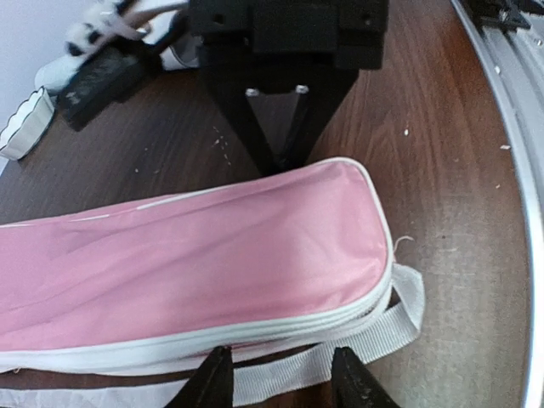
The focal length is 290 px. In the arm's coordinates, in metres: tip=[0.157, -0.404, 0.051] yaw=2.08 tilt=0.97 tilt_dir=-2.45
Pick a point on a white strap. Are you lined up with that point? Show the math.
White strap: at (257, 382)
Where the gripper would land, going straight down: (301, 361)
Error right in the image ≈ -0.021 m
Error up in the image ≈ -0.011 m
Image right, in the arm's axes = (cos(yaw), sin(yaw)) = (cos(2.08), sin(2.08)) = (-0.487, 0.873)
Image up, in the arm's axes = (-sin(yaw), cos(yaw)) = (-0.873, -0.487)
Move = error right * image right + error up * image up = -0.021 * (-0.487, 0.873) + (-0.011) * (-0.873, -0.487) = (0.020, -0.013) m
Target = tip + move = (0.157, -0.404) + (0.020, -0.013) = (0.177, -0.417) m
Distance to move = sqrt(0.020^2 + (-0.013)^2) = 0.024 m
Lined up (within 0.02 m)? 0.024 >= 0.02, so no
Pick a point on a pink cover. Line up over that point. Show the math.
Pink cover: at (291, 244)
Where the gripper would land, going straight down: (301, 361)
Error right in the image ≈ 0.000 m
Error up in the image ≈ 0.054 m
Image right, in the arm's axes = (cos(yaw), sin(yaw)) = (cos(2.08), sin(2.08)) = (-0.487, 0.873)
Image up, in the arm's axes = (-sin(yaw), cos(yaw)) = (-0.873, -0.487)
Move = error right * image right + error up * image up = 0.000 * (-0.487, 0.873) + 0.054 * (-0.873, -0.487) = (-0.047, -0.026) m
Target = tip + move = (0.157, -0.404) + (-0.047, -0.026) = (0.110, -0.430) m
Distance to move = sqrt((-0.047)^2 + (-0.026)^2) = 0.054 m
Lined up to begin with (within 0.02 m)? 0.054 >= 0.02, so no
